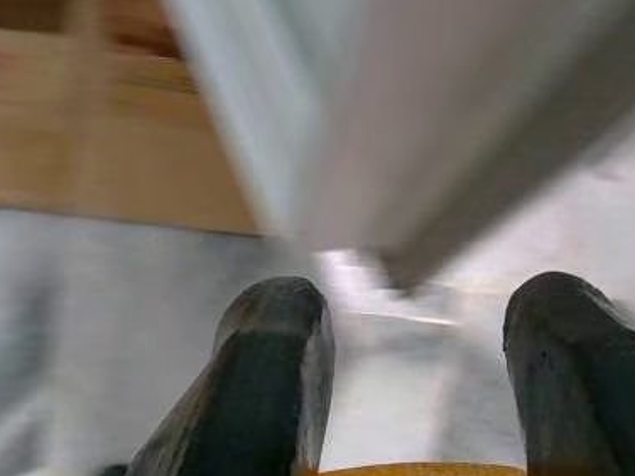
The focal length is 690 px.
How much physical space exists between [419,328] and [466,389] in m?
0.085

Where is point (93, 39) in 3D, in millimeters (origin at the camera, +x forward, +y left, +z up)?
(858, 273, 242)

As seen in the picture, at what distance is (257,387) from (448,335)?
0.713 m

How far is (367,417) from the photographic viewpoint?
718 mm

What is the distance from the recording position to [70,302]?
71.6 centimetres

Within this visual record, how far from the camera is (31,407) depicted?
679 mm

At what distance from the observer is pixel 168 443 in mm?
64

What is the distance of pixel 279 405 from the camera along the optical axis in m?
0.064

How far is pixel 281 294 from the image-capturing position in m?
0.089

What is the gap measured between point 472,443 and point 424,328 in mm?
135

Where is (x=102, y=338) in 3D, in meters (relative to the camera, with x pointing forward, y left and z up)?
(0.707, 0.220, -0.104)

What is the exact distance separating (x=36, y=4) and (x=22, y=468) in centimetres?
55.2

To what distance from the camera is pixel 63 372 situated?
0.692 metres

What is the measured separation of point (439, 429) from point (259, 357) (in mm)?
696

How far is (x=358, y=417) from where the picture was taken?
0.716 metres

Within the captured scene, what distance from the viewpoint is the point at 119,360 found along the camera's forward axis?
2.300 ft

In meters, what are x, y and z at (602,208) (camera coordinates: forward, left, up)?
(0.830, -0.355, 0.037)

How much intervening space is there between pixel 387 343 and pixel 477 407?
0.123m
